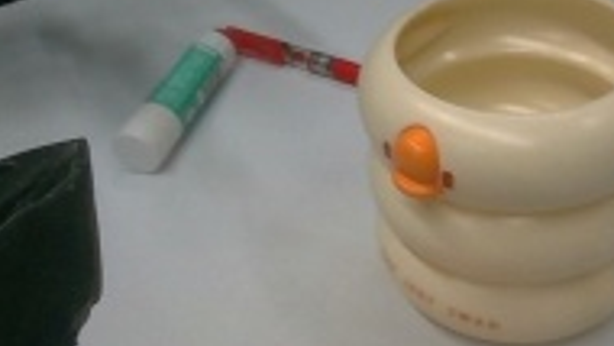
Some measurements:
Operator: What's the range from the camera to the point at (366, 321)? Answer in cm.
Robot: Somewhere near 26.9 centimeters.
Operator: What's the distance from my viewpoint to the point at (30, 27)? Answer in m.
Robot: Its depth is about 0.500 meters.
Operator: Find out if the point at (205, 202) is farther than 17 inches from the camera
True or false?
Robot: False.
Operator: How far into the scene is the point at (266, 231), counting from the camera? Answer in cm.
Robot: Somewhere near 31.4 centimeters.
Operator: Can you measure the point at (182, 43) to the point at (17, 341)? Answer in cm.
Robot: About 39.2 centimeters, straight-line.
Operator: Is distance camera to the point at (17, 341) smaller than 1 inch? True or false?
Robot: False.
